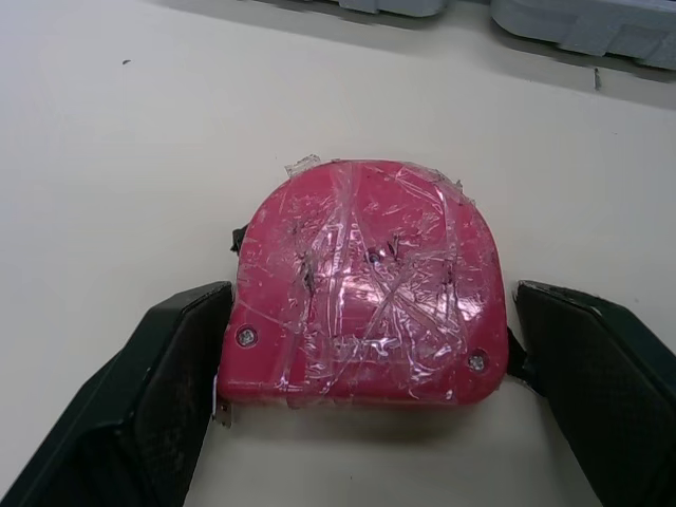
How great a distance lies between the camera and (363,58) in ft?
0.46

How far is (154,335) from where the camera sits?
0.07 metres

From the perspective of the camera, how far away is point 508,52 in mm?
141

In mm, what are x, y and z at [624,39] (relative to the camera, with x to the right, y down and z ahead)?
(87, -65, 125)

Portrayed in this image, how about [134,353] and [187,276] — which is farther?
[187,276]

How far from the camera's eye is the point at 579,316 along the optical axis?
0.250 feet

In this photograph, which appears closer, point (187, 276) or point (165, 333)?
point (165, 333)

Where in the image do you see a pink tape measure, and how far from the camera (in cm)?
(364, 279), 8.1 cm

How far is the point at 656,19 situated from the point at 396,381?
0.13m

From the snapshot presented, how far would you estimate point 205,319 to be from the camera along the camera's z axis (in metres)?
0.08

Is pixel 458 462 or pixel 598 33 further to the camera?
pixel 598 33

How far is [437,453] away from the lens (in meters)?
0.09

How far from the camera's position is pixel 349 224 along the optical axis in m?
0.09

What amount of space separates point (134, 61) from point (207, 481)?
0.14 meters

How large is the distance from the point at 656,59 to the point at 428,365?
5.05 inches

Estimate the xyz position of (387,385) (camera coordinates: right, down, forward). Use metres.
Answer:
(0.008, 0.024, 0.074)

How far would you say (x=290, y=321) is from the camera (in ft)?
0.26

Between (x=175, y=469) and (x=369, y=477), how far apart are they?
0.125 ft
